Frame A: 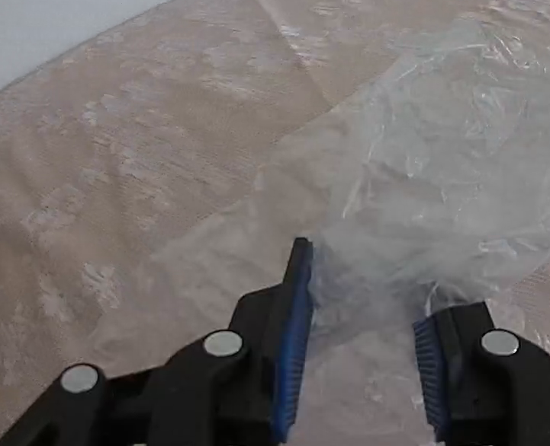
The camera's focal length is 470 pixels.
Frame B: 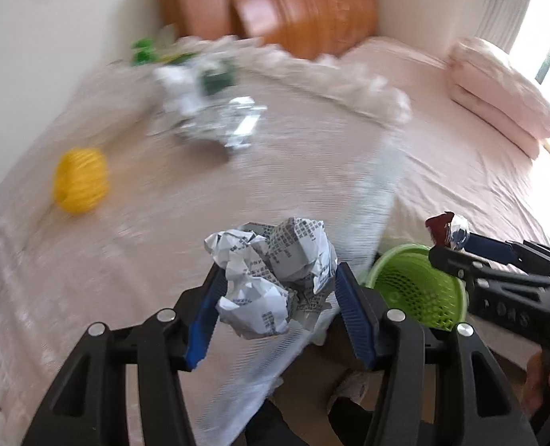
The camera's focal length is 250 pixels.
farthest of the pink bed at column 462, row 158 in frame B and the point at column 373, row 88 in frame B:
The pink bed at column 462, row 158 in frame B.
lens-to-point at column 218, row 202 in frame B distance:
22.0 cm.
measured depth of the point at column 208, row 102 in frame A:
30.1 cm.
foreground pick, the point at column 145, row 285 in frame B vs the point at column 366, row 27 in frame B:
The point at column 145, row 285 in frame B.
